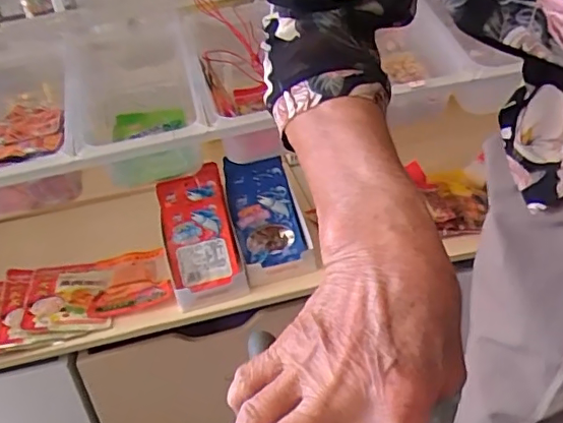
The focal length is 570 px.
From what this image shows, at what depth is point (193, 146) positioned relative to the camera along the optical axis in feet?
2.908

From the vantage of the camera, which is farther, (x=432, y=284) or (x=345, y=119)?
(x=345, y=119)

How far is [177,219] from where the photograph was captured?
1004 mm

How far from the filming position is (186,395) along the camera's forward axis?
3.624 feet

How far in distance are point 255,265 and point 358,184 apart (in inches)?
27.72

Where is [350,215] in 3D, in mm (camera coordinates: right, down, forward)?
(33, 2, 277)

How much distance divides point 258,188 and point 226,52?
0.832 ft

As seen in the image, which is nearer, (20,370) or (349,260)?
(349,260)

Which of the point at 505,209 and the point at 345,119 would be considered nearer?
the point at 345,119

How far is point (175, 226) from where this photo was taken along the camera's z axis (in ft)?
3.284

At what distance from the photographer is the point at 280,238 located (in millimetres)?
1030

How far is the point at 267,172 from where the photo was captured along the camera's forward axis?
42.53 inches

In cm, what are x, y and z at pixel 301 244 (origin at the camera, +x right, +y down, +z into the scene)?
(3.6, 6.0, 102.9)

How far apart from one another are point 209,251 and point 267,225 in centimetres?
12.0

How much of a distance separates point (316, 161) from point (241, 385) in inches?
4.94

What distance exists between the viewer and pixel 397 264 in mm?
254

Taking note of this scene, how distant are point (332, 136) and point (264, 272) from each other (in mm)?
687

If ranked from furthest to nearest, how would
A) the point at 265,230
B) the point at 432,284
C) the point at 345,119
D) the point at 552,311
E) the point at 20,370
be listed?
the point at 265,230 > the point at 20,370 > the point at 552,311 > the point at 345,119 > the point at 432,284

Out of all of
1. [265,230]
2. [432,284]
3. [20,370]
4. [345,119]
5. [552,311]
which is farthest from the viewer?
[265,230]

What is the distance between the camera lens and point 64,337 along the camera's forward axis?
90.1cm

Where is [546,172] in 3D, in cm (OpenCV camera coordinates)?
(20.1, -3.0, 43.1)

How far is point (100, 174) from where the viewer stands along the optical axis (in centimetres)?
93.4

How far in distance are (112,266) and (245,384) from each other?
834mm
